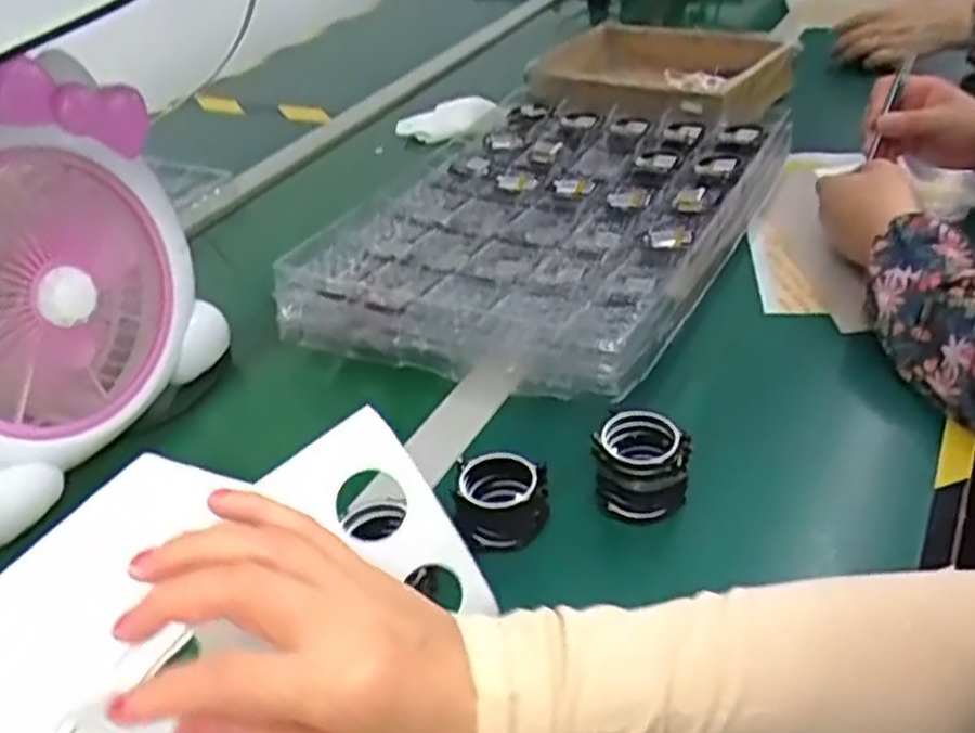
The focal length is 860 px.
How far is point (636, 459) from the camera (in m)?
0.494
